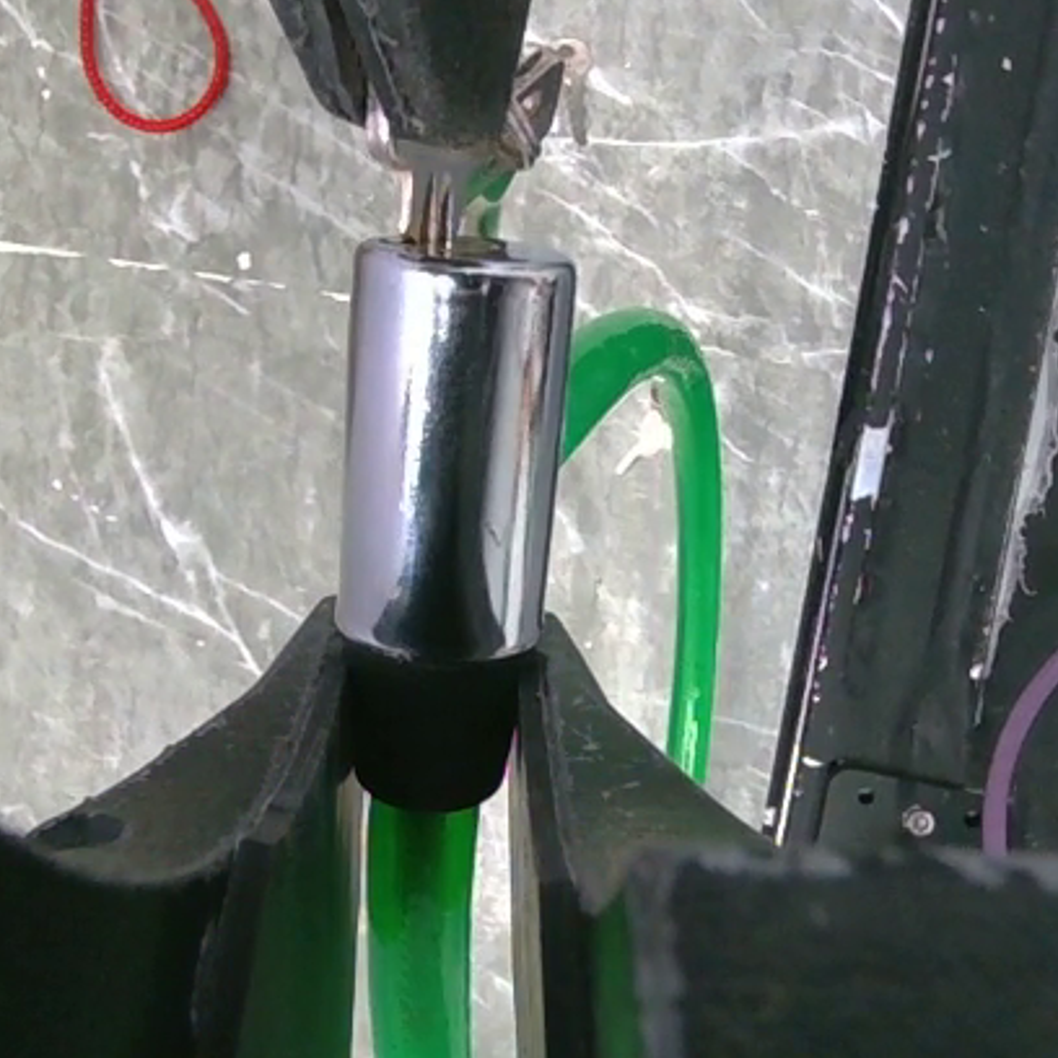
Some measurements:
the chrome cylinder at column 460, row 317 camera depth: 10.0 centimetres.
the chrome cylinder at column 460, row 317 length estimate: 3.9 centimetres.
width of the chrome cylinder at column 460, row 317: 2.0 centimetres.
